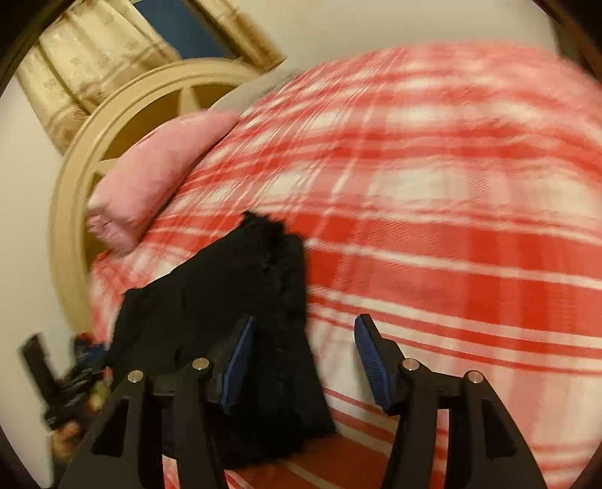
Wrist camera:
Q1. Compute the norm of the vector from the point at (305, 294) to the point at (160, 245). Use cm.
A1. 35.8

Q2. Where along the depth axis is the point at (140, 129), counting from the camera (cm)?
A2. 74.4

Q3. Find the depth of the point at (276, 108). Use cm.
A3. 57.6

